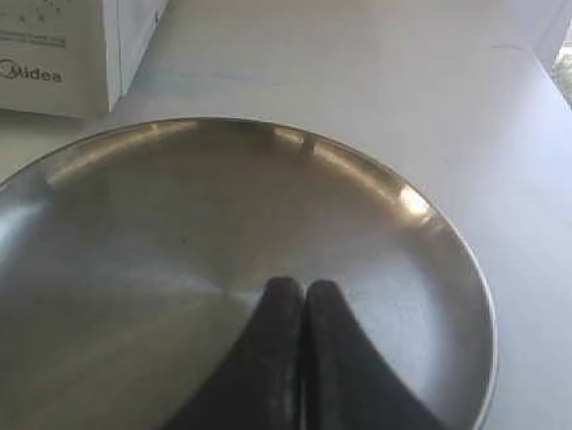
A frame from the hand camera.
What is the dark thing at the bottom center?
The gripper's fingers
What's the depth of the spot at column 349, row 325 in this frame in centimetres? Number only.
10
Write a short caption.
Gripper over a round metal dish on a white surface
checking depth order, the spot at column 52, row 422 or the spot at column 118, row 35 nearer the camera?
spot at column 52, row 422
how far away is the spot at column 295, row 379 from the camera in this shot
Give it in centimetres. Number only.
9
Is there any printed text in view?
Yes, on the white object
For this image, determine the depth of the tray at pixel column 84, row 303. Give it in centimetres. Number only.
32
